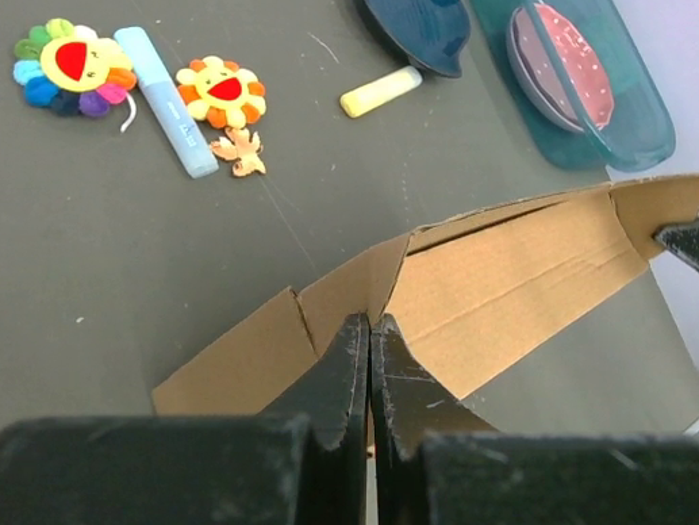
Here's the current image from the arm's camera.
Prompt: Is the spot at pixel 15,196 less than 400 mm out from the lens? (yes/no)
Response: yes

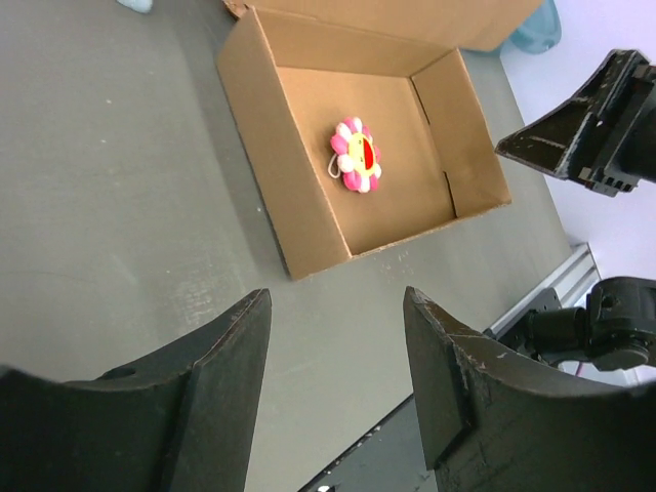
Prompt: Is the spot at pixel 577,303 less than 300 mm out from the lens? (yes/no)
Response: no

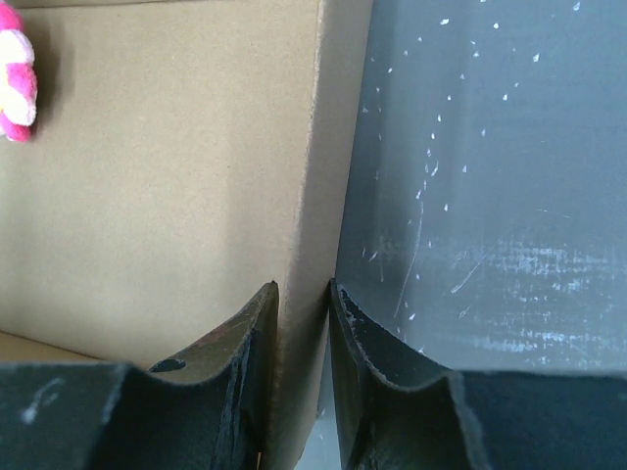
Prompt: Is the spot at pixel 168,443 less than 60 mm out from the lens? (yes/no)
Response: yes

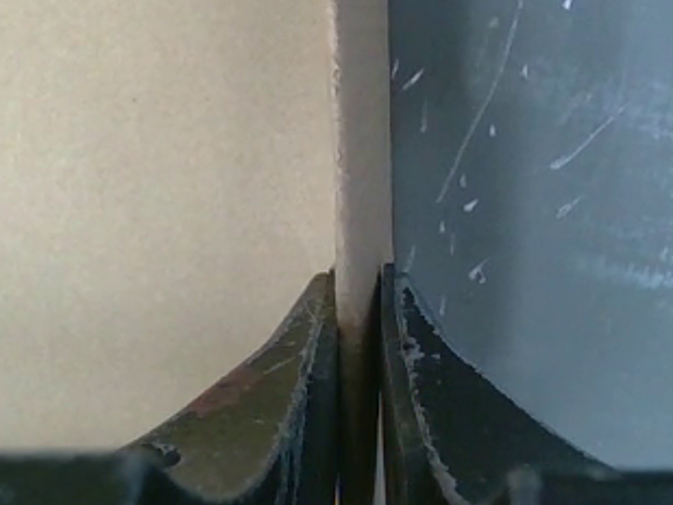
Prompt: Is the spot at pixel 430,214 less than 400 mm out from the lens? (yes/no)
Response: yes

